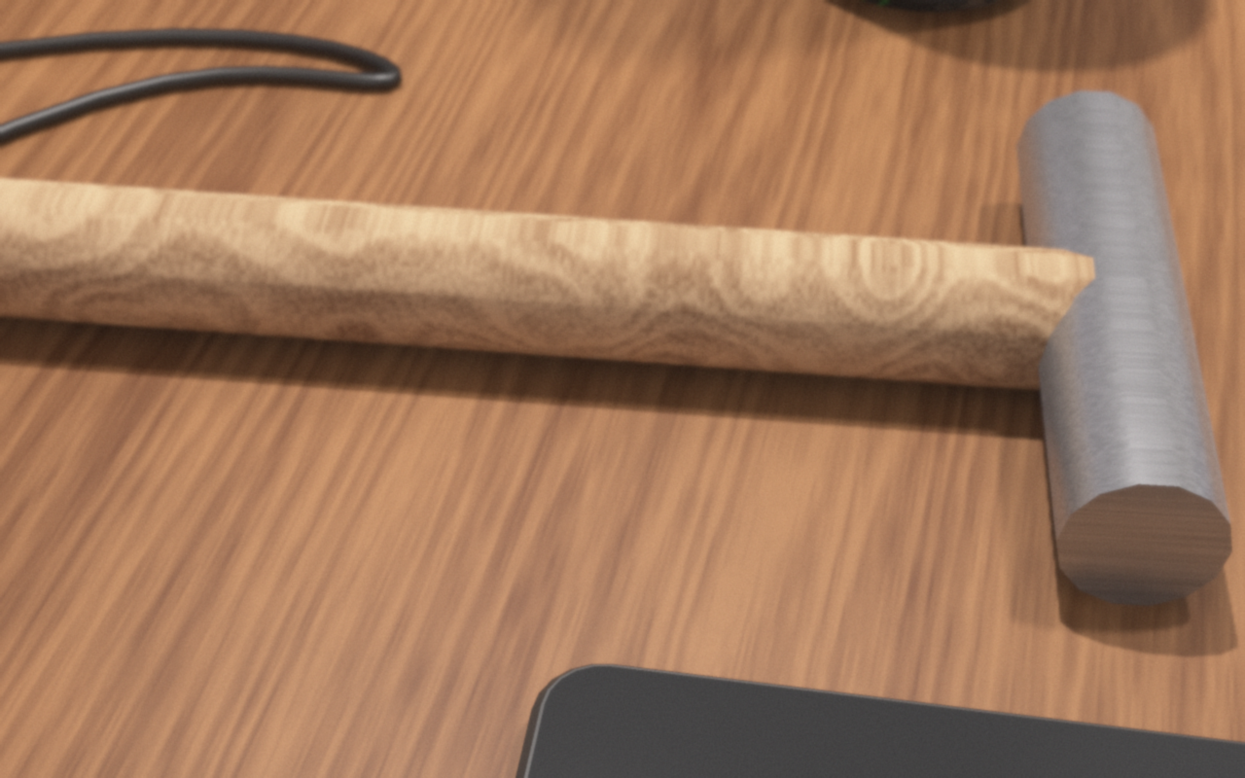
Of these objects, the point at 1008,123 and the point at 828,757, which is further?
the point at 1008,123

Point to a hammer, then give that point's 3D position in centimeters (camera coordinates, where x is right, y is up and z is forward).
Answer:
(728,309), at (1.8, 1.4, 34.6)

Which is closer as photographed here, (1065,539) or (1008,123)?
(1065,539)

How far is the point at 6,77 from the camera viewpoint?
433 millimetres

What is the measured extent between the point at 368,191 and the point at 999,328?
0.133m

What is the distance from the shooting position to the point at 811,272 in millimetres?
346

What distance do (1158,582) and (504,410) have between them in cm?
11.5

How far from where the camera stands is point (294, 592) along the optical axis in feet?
1.052

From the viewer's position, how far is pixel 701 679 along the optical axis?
11.72 inches

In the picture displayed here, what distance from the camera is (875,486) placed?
34.2 cm

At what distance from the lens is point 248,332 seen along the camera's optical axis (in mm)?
362

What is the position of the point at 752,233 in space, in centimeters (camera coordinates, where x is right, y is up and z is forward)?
(2.3, 2.7, 35.3)

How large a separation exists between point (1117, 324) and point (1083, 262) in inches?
0.72

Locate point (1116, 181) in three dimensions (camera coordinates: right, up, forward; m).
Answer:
(0.089, 0.038, 0.365)

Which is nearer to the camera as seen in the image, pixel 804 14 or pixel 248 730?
pixel 248 730

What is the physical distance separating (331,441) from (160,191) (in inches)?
2.24

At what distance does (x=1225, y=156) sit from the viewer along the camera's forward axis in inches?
16.47

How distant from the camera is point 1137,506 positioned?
0.308m
